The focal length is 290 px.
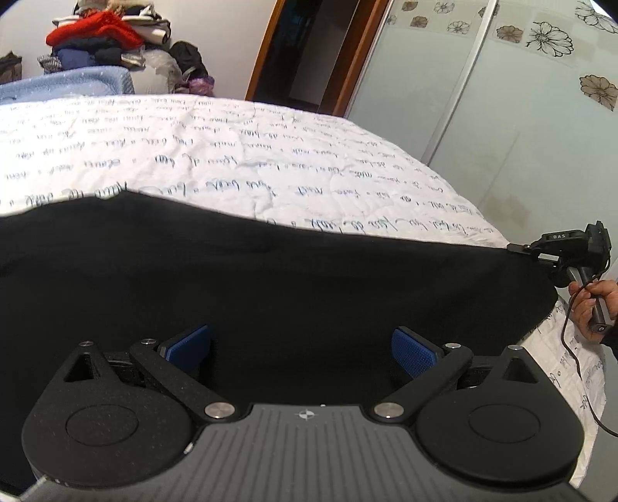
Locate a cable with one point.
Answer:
[578, 370]

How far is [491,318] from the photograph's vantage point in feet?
0.770

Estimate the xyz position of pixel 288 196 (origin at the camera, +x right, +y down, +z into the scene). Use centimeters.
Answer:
(-1.8, -6.5, 29.6)

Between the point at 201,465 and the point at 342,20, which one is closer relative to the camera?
the point at 201,465

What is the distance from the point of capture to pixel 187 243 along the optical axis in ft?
0.640

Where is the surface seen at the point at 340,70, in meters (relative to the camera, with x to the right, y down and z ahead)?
(0.288, -1.584, 2.035)

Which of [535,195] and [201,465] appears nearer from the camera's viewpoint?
[201,465]

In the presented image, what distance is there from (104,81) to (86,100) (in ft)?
1.525

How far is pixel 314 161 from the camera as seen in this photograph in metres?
0.400

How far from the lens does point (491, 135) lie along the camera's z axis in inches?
26.24

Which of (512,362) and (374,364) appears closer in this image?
(512,362)

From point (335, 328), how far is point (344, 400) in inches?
1.92

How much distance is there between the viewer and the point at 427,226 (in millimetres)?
349

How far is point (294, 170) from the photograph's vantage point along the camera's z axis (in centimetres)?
35.2

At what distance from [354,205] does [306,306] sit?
17.8cm

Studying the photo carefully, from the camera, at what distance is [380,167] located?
0.482 meters

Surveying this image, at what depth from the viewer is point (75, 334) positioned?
0.367 feet

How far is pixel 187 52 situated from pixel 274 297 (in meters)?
2.258
